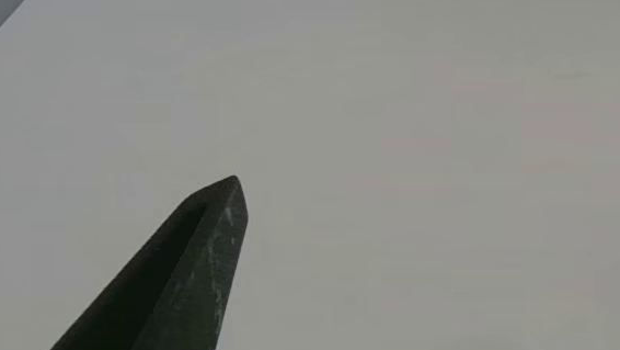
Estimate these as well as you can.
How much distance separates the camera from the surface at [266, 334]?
22.0 cm

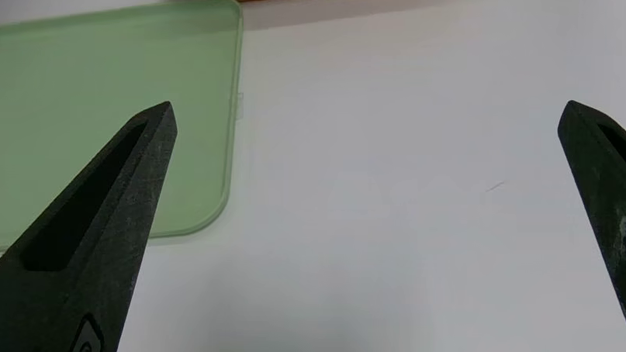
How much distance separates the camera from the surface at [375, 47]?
45.0 cm

